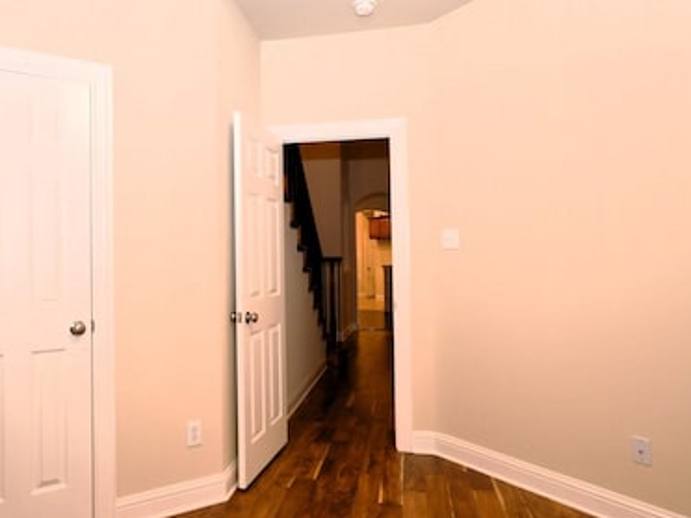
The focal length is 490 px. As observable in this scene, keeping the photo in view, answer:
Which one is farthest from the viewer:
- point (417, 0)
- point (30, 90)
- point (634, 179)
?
point (417, 0)

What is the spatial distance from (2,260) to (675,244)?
2.92 meters

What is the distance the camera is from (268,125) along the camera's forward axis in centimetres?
331

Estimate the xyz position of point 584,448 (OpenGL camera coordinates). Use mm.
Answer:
(1168, -941, -2608)

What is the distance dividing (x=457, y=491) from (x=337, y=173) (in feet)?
17.5

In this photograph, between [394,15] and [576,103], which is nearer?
[576,103]

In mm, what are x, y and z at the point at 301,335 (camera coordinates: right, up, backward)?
(-427, -692, -4474)

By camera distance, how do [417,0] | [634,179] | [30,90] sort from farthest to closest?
1. [417,0]
2. [634,179]
3. [30,90]

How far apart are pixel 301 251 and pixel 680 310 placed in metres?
3.03

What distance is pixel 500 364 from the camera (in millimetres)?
2951

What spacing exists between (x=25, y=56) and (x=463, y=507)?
2963mm

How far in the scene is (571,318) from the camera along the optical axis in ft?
8.71

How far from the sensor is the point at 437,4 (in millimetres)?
3011

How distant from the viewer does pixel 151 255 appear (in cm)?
235

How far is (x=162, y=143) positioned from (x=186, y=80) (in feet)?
1.23

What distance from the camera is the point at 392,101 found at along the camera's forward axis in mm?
3273

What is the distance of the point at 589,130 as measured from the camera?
8.38ft

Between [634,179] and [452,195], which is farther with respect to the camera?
[452,195]

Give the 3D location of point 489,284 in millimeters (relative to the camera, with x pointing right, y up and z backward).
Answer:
(827, -149, -3002)

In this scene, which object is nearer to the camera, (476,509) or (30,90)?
(30,90)

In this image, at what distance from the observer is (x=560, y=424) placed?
8.85 feet

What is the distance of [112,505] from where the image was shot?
221 cm

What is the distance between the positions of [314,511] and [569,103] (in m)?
2.43
